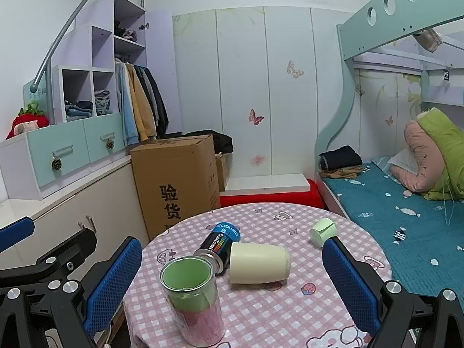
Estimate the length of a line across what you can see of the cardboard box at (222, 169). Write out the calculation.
Real size ≈ 28.0 cm
Edges: (221, 191), (223, 154)
Size in the image = √((223 - 221)² + (191 - 154)²) = 37 px
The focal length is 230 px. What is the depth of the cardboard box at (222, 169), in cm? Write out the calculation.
Distance from the camera = focal length × real size / size in the image = 230 × 28.0 / 37 = 174.1 cm
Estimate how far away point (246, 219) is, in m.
0.649
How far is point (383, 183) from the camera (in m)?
1.412
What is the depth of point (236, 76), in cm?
175.4
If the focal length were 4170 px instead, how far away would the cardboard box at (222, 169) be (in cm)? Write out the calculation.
Distance from the camera = focal length × real size / size in the image = 4170 × 28.0 / 37 = 3155.7 cm
